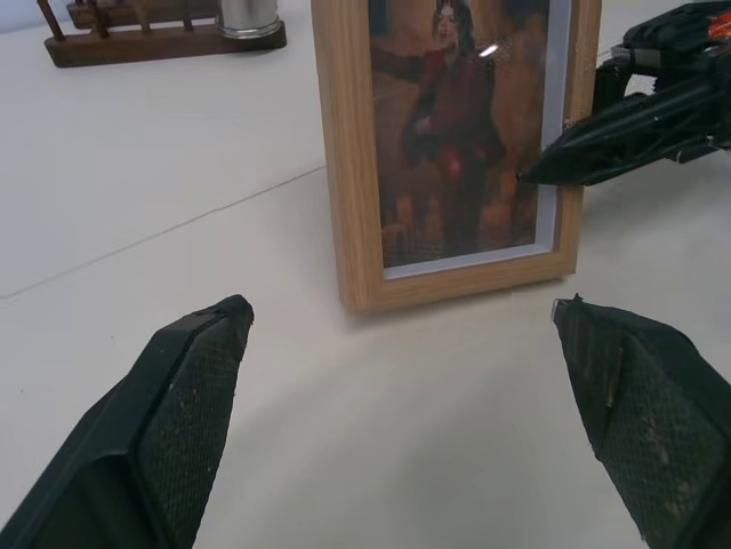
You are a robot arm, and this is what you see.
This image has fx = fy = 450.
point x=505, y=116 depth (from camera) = 0.191 metres
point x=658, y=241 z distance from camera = 0.242 metres
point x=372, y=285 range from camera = 0.196 metres
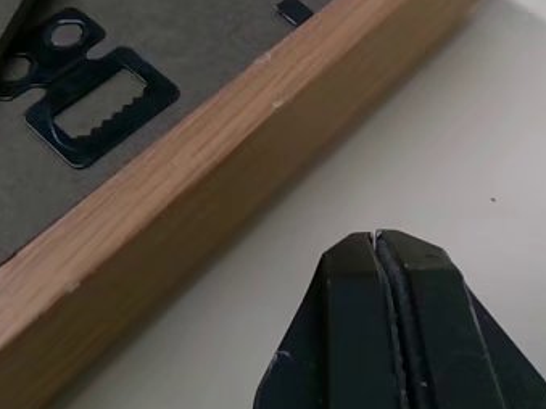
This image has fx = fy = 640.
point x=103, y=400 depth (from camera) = 0.108 metres
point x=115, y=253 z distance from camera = 0.097 metres
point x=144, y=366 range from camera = 0.111 metres
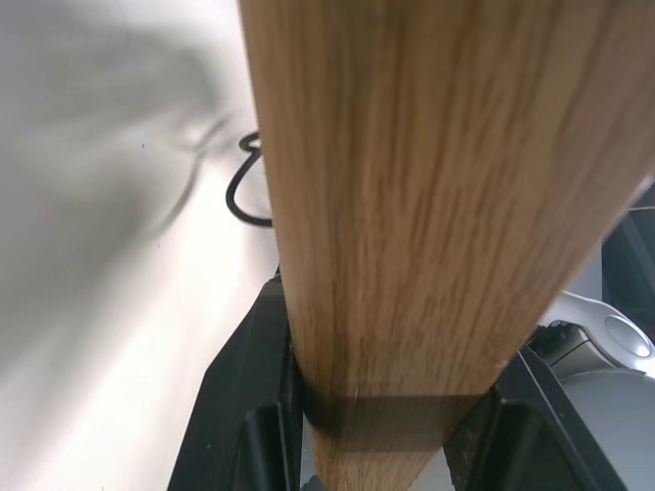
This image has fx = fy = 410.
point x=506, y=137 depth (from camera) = 0.042 metres
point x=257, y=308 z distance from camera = 0.075 metres
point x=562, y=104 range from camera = 0.041 metres
